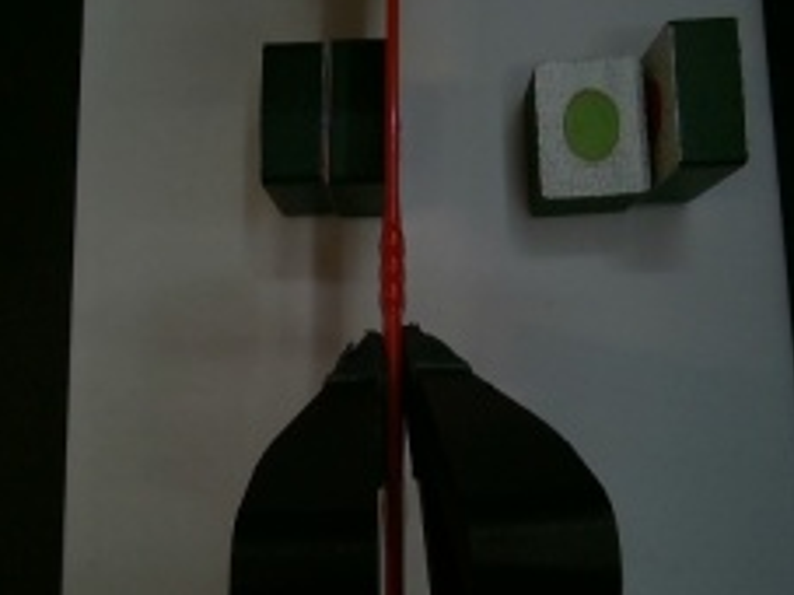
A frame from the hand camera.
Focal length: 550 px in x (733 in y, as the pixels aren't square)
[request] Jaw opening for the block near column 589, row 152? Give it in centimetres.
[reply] Approximately 3.9 centimetres
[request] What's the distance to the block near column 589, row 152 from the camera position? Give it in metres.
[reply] Approximately 0.188 metres
